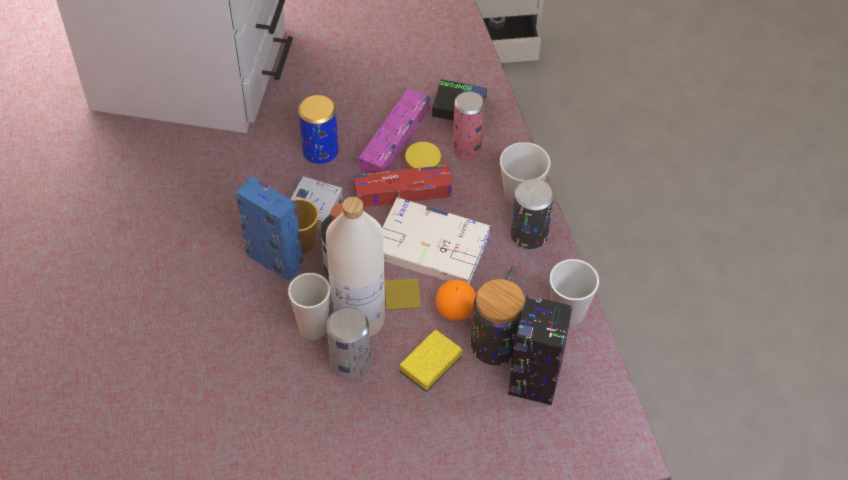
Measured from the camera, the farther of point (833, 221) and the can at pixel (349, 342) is point (833, 221).
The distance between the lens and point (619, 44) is 3.40 meters.
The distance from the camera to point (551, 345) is 1.95 meters.
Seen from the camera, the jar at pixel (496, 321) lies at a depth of 2.03 meters.
